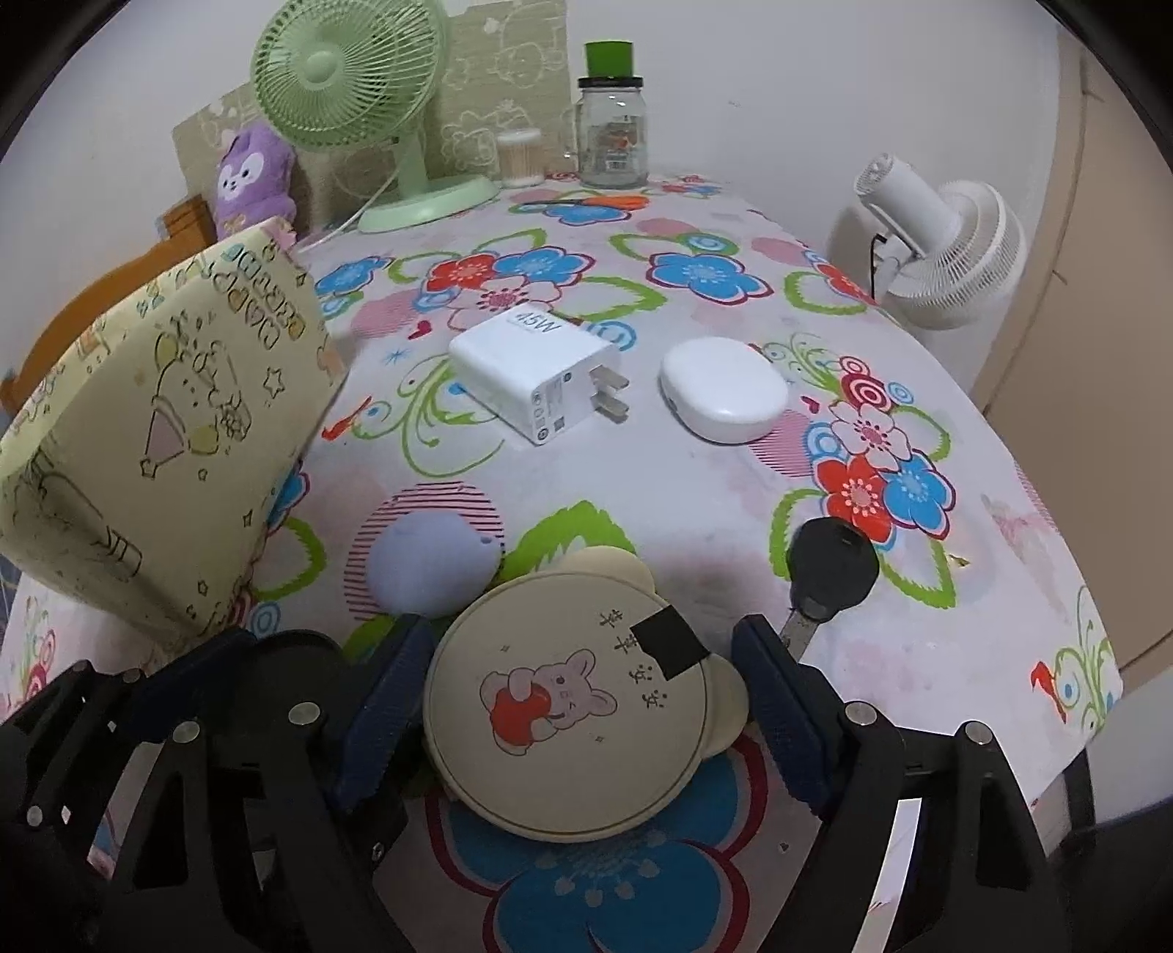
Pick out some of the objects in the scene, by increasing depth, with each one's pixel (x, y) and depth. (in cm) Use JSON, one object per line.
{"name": "black key", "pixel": [833, 566], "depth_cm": 12.3}
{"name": "white power adapter", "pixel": [542, 374], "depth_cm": 15.3}
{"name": "white round case", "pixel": [724, 391], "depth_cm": 15.7}
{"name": "glass jar", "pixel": [593, 152], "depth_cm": 38.5}
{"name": "cotton swab container", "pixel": [520, 152], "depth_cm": 41.8}

